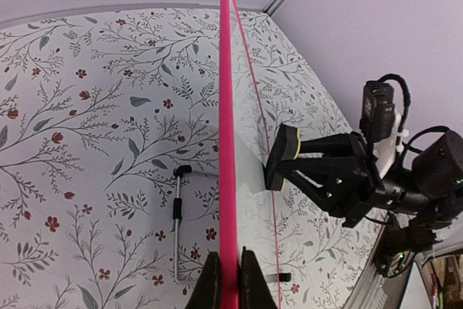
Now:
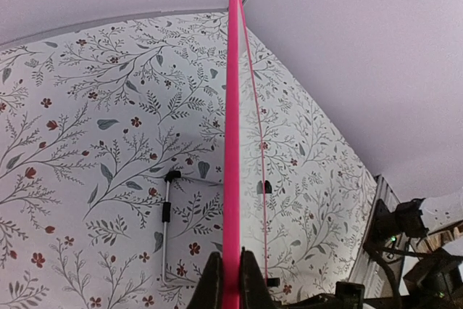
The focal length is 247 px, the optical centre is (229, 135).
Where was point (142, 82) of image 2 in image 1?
[177, 67]
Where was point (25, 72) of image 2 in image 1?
[63, 42]
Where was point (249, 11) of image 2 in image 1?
[284, 15]
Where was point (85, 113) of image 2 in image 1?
[119, 88]
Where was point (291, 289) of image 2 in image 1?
[299, 288]
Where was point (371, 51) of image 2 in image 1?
[399, 66]
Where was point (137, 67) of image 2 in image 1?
[173, 53]
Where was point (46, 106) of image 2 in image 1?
[81, 76]
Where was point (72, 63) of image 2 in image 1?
[110, 40]
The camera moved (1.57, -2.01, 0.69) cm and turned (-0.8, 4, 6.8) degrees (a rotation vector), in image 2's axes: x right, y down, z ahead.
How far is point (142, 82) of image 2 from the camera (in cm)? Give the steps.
Match in image 1: (177, 67)
Lens distortion: too large to triangulate
Depth ≈ 39.6 cm
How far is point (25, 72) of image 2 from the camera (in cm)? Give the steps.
Match in image 1: (63, 42)
Lens distortion: too large to triangulate
Depth ≈ 28.4 cm
